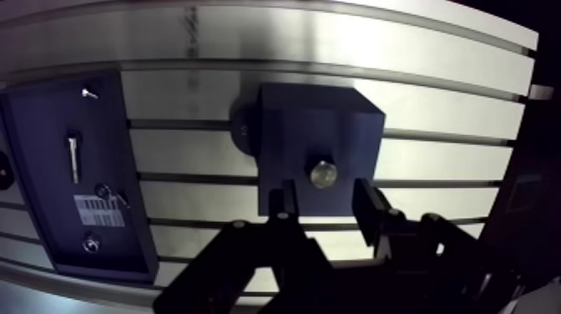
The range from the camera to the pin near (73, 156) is 0.243m.
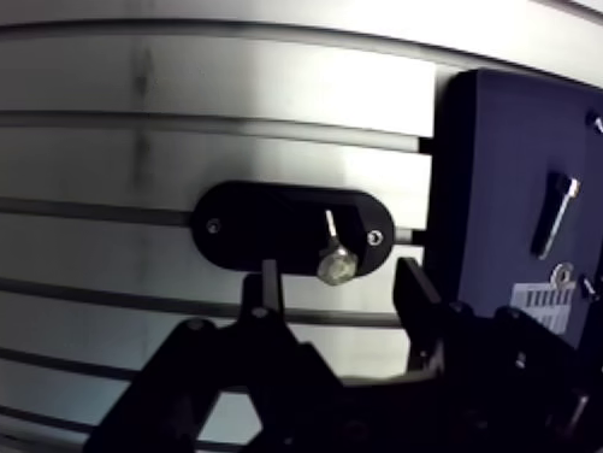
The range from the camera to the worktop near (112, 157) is 0.223m.
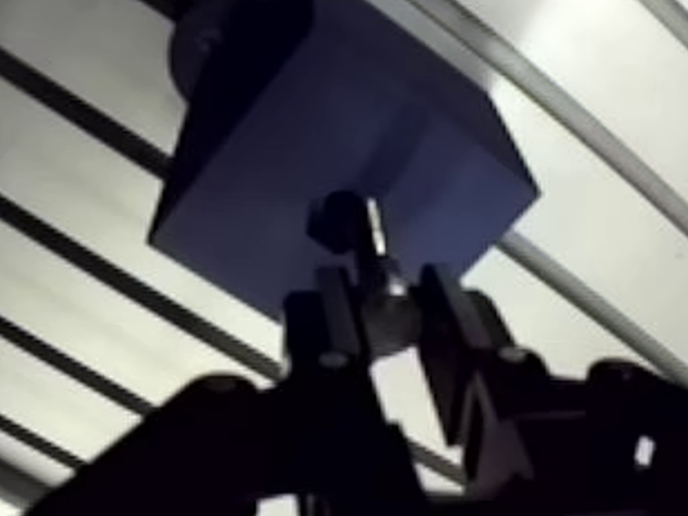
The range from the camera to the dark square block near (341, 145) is 0.209m.
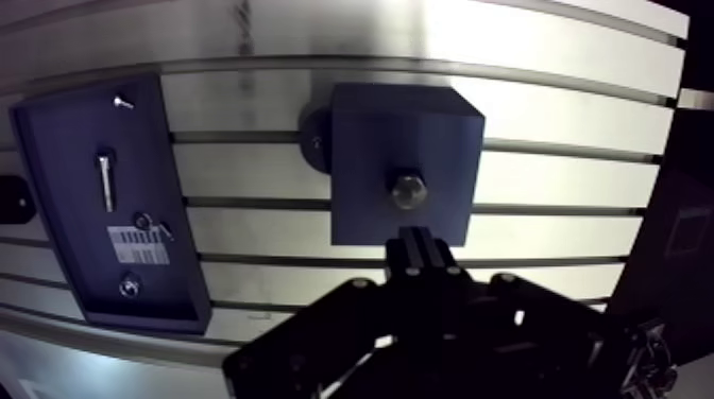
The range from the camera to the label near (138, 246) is 0.300m.
